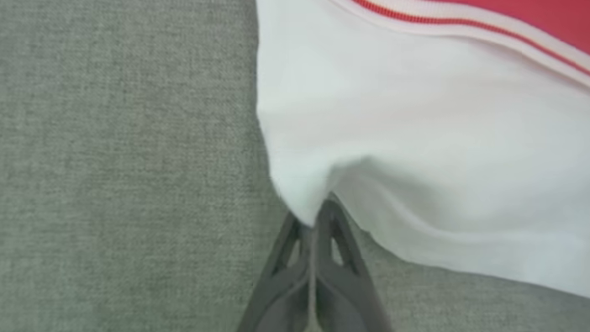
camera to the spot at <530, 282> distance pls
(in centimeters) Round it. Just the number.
13
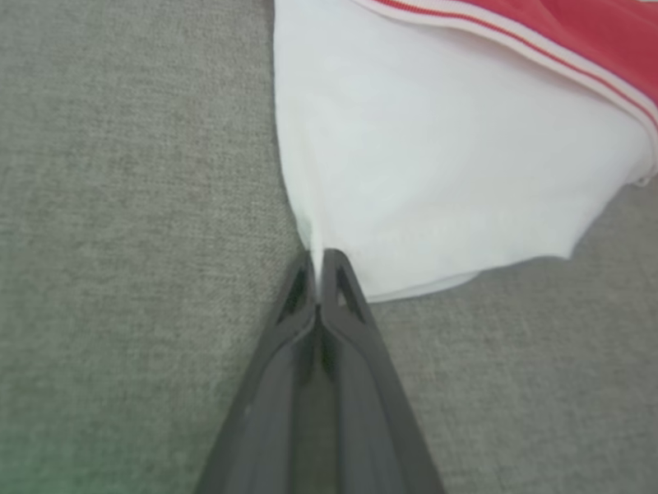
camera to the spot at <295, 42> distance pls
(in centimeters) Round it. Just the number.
15
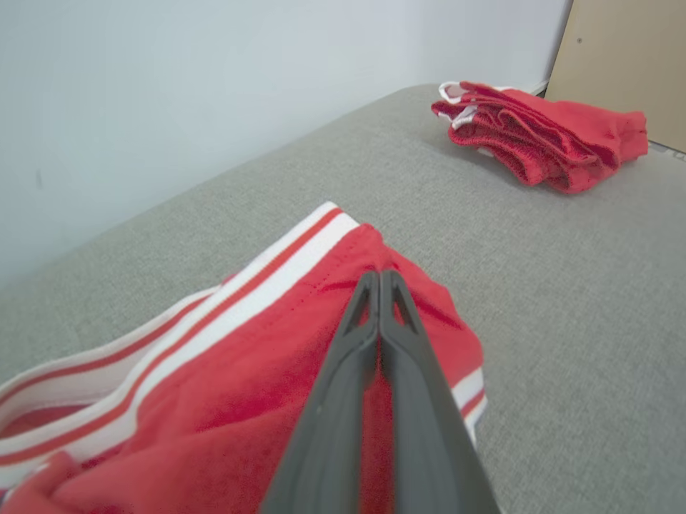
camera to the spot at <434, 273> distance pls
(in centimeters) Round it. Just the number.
21
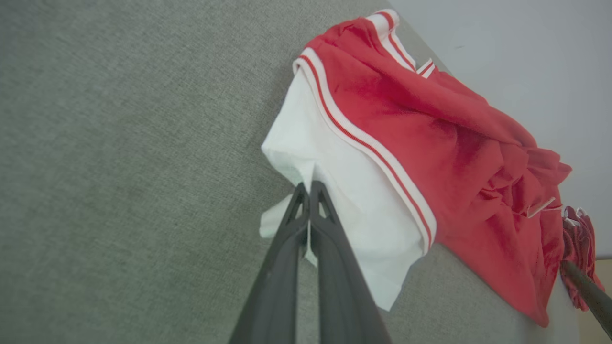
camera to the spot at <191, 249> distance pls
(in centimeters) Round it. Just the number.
11
